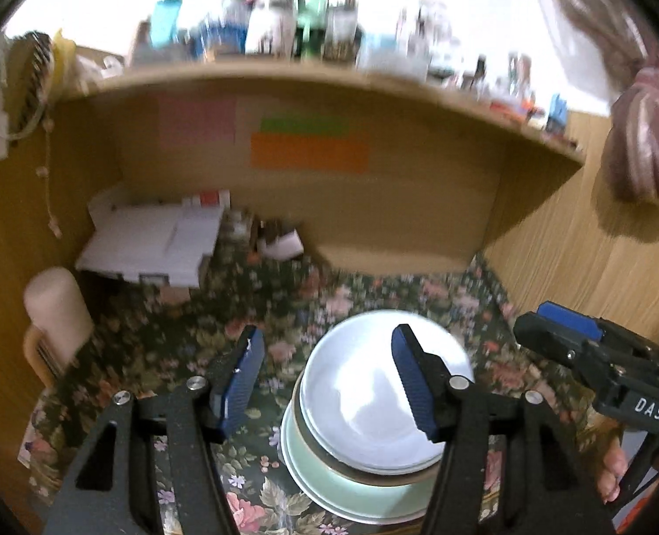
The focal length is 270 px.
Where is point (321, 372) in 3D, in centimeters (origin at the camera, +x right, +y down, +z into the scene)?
(-0.7, 9.3, 22.6)

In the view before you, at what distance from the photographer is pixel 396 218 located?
1.714 feet

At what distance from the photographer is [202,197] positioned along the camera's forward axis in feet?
1.429

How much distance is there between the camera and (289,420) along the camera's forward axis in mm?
226

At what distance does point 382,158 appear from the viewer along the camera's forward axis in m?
0.458

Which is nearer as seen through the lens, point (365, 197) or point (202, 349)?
point (202, 349)

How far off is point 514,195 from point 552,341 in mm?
493

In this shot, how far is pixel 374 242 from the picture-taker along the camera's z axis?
542 millimetres

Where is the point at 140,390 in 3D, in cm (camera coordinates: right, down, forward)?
(-22.6, 14.9, 24.0)

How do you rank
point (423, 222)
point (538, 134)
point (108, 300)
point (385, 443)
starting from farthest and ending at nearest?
point (423, 222) > point (108, 300) > point (538, 134) > point (385, 443)

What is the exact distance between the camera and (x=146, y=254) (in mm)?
286

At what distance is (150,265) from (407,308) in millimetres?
421

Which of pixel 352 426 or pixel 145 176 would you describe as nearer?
pixel 352 426

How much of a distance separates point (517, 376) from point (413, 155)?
42.8 centimetres

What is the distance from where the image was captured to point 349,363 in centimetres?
25.1

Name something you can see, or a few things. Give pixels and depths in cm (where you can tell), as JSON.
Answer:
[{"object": "darker-rimmed dish", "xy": [363, 476], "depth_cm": 14.4}, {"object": "white bowl", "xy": [387, 395], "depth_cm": 23.7}, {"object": "wooden shelf", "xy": [284, 84]}, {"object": "floral cloth", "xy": [161, 329], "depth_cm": 33.2}, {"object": "green plate", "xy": [354, 501]}, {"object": "pale cylinder", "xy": [53, 308]}]

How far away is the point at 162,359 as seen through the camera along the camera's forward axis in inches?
11.49

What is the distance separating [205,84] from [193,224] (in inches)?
7.50
